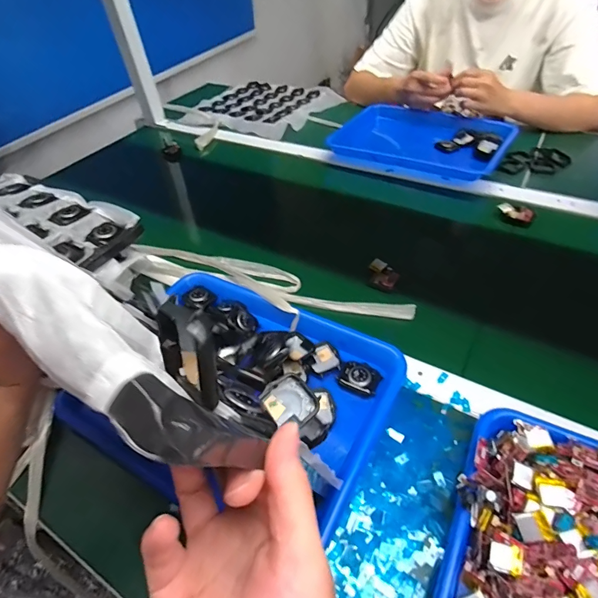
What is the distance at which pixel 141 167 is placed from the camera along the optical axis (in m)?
1.00

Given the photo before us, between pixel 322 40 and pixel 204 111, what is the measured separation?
1875mm

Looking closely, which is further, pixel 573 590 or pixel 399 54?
pixel 399 54

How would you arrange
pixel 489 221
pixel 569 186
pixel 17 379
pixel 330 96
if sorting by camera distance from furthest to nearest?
pixel 330 96
pixel 569 186
pixel 489 221
pixel 17 379

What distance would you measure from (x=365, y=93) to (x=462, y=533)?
955 millimetres

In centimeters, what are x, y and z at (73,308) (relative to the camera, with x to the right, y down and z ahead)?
(-7.3, 0.3, 12.6)

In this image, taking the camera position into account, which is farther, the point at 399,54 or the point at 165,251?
the point at 399,54

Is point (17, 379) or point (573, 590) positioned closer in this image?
point (17, 379)

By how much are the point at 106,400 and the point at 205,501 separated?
0.12 metres

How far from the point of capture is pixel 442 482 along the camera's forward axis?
369 mm

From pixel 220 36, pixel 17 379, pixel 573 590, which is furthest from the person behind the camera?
pixel 220 36

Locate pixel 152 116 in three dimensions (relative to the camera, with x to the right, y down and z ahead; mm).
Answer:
(-368, -460, 979)

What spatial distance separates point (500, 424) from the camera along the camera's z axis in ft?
1.23

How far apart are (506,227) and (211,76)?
5.621 ft

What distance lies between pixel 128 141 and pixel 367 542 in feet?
3.31

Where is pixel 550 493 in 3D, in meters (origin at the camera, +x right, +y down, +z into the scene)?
(0.191, 0.148, 0.296)

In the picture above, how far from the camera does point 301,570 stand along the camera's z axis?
0.492 feet

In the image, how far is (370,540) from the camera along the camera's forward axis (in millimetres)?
341

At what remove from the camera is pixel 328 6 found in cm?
230.2

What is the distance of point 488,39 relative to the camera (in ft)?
2.85

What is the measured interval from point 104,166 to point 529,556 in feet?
3.48

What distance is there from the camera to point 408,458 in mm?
383

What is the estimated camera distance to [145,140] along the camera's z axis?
1001mm
